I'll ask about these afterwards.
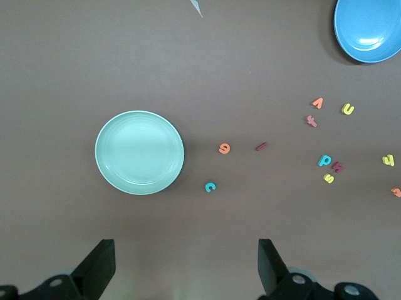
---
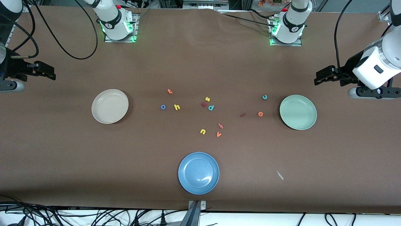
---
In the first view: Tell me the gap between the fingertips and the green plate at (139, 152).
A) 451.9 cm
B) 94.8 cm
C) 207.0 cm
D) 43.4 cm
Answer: D
